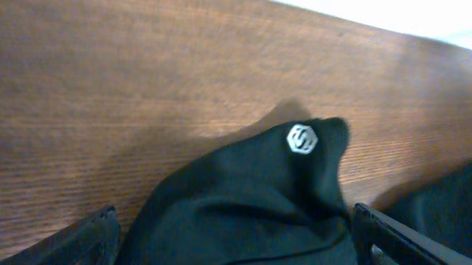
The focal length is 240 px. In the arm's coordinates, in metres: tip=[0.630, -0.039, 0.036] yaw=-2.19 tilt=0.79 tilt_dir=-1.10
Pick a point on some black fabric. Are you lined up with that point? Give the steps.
Black fabric: pixel (248, 208)
Spot straight below the gripper: (207, 210)
Gap right in the image ~ 0.024 m
Gap up in the image ~ 0.001 m
Image right, in the arm's axes = (cos(yaw), sin(yaw)) = (cos(-2.19), sin(-2.19)) = (-0.580, -0.814)
Image up, in the arm's axes = (-sin(yaw), cos(yaw)) = (0.814, -0.580)
Move = gap right * image right + gap up * image up = 0.024 * (-0.580, -0.814) + 0.001 * (0.814, -0.580) = (-0.013, -0.020) m
Target = tip + move = (0.630, -0.039) + (-0.013, -0.020) = (0.617, -0.059) m
Distance to move = sqrt((-0.013)**2 + (-0.020)**2) = 0.024 m
Lined up (within 0.02 m)? 0.024 >= 0.02, so no
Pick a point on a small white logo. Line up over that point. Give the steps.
Small white logo: pixel (302, 139)
Spot straight below the gripper: (207, 210)
Gap right in the image ~ 0.059 m
Gap up in the image ~ 0.043 m
Image right, in the arm's axes = (cos(yaw), sin(yaw)) = (cos(-2.19), sin(-2.19)) = (-0.580, -0.814)
Image up, in the arm's axes = (-sin(yaw), cos(yaw)) = (0.814, -0.580)
Move = gap right * image right + gap up * image up = 0.059 * (-0.580, -0.814) + 0.043 * (0.814, -0.580) = (0.001, -0.073) m
Target = tip + move = (0.630, -0.039) + (0.001, -0.073) = (0.631, -0.112) m
Distance to move = sqrt(0.001**2 + (-0.073)**2) = 0.073 m
Lined up already (within 0.02 m)? 0.073 >= 0.02, so no
